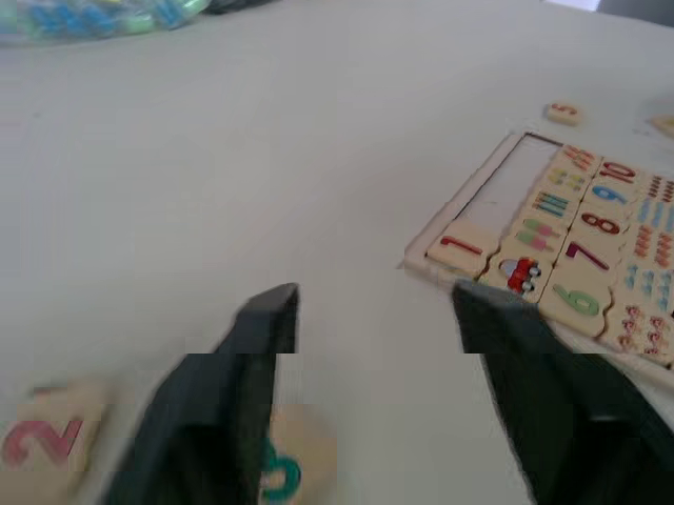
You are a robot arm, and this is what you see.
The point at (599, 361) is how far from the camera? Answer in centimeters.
6.7 cm.
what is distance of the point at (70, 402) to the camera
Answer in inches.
5.5 in.
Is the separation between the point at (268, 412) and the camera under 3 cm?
No.
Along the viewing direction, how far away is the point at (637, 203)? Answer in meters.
0.255 m.
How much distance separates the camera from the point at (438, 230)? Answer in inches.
8.8 in.
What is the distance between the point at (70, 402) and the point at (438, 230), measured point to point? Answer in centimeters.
17.9 cm.
